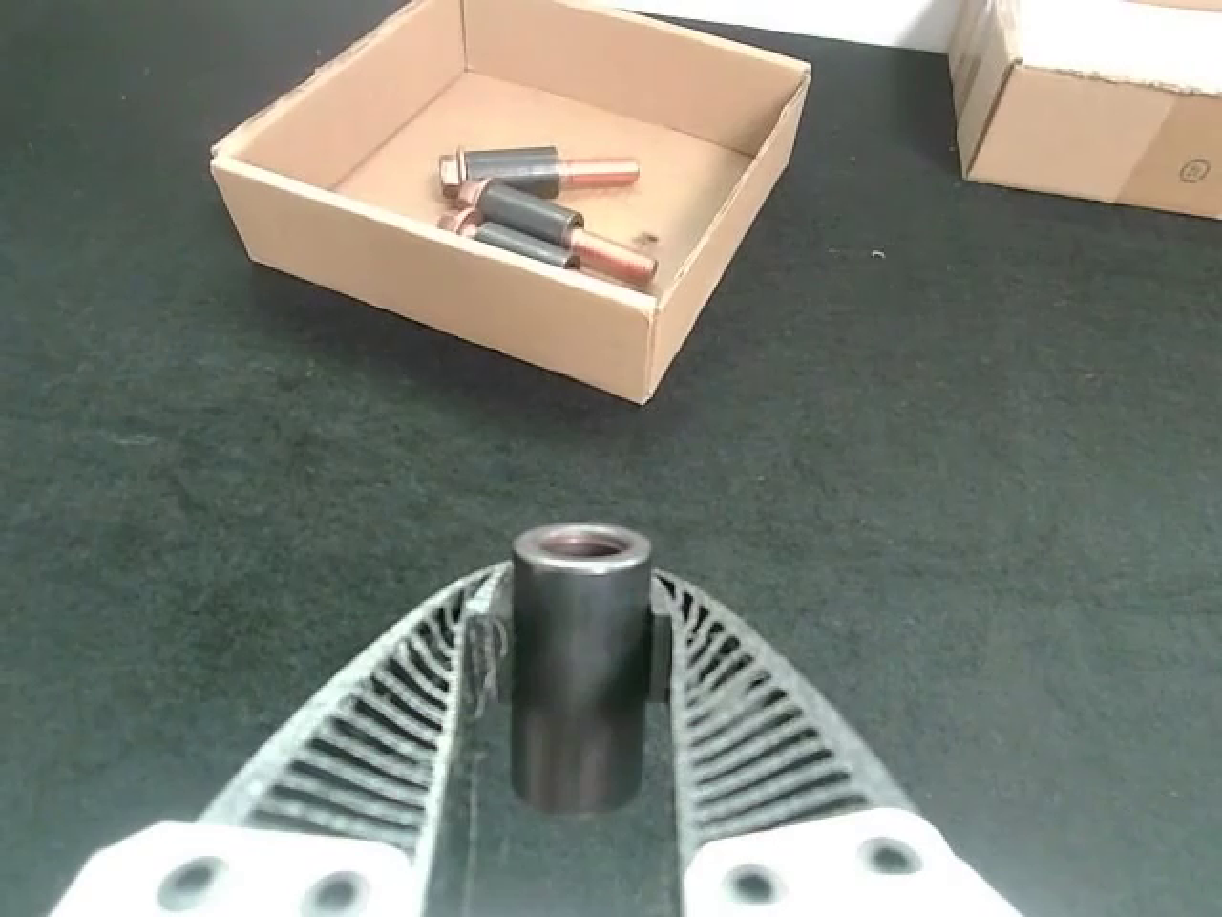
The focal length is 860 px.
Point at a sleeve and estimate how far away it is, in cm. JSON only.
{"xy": [577, 698], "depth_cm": 11.8}
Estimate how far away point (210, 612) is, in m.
0.223
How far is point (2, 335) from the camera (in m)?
0.279
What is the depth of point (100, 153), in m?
0.344
